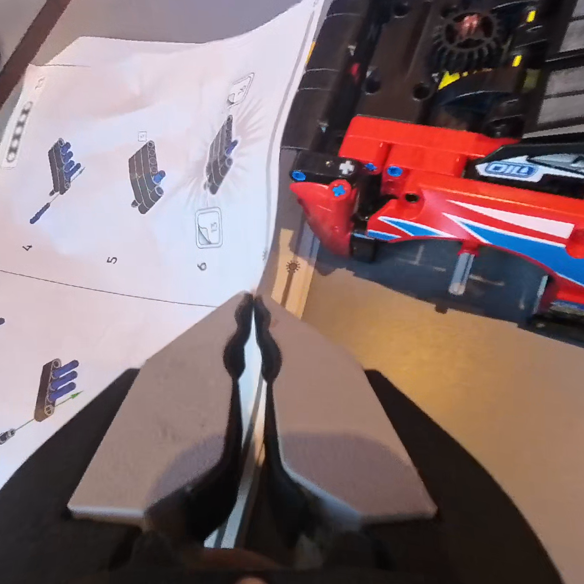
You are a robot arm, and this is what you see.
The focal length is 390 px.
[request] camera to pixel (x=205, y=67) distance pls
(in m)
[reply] It's roughly 0.194 meters from the lens.
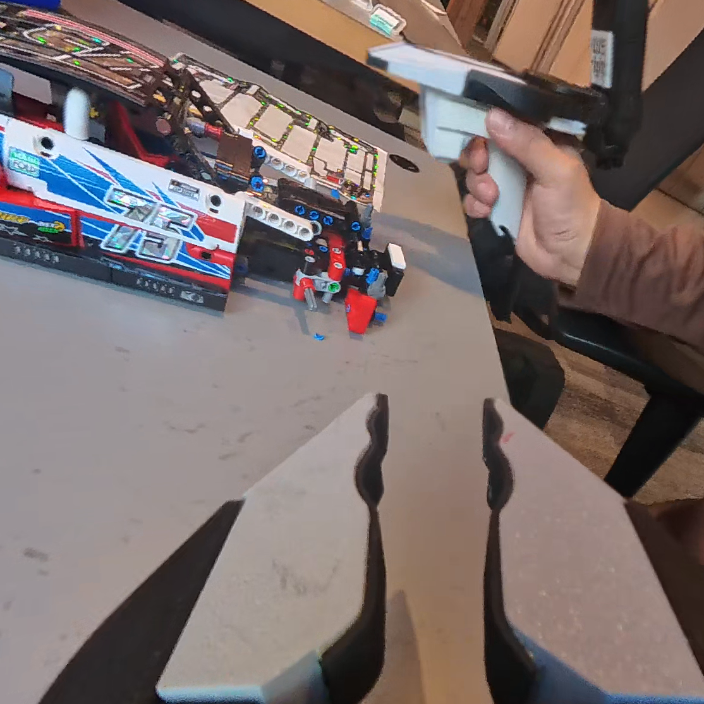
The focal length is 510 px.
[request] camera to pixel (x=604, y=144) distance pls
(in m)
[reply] It's roughly 0.380 meters from the lens.
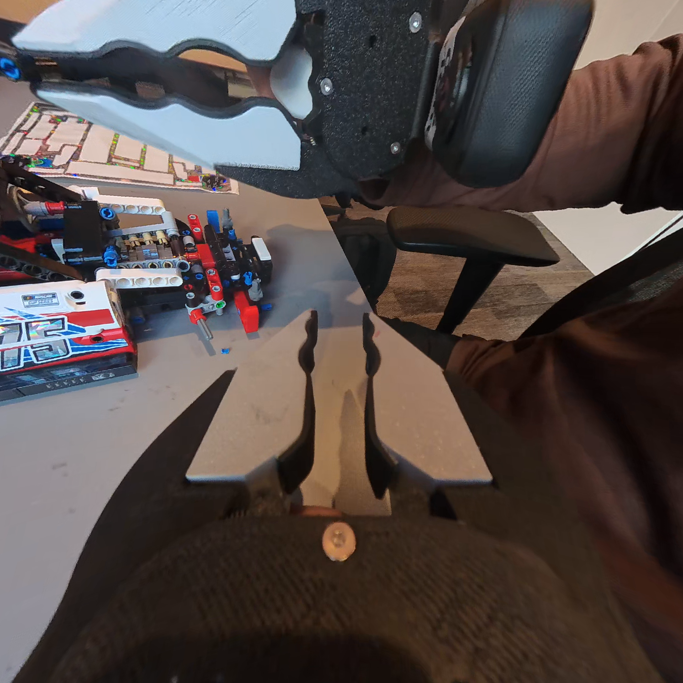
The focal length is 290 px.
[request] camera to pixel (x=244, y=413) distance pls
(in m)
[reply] It's roughly 0.079 meters from the lens.
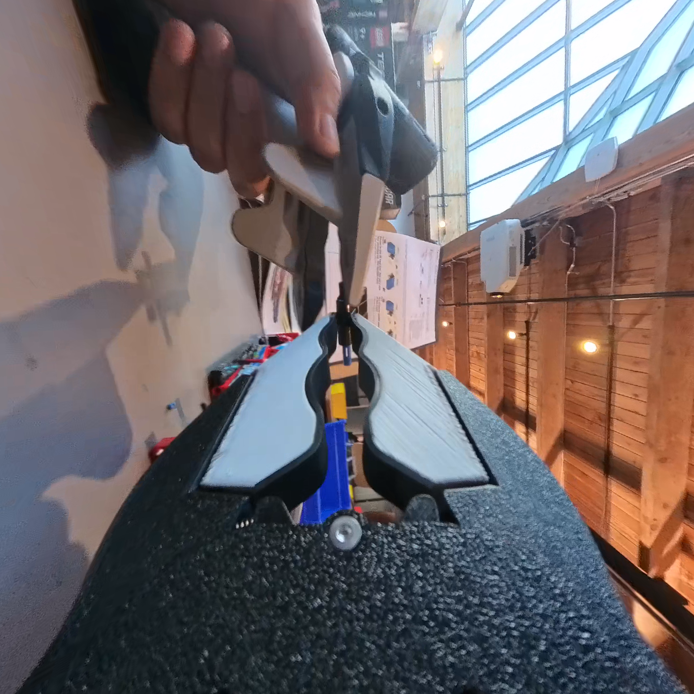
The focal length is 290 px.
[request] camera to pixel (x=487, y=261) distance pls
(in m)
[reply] It's roughly 3.339 meters from the lens.
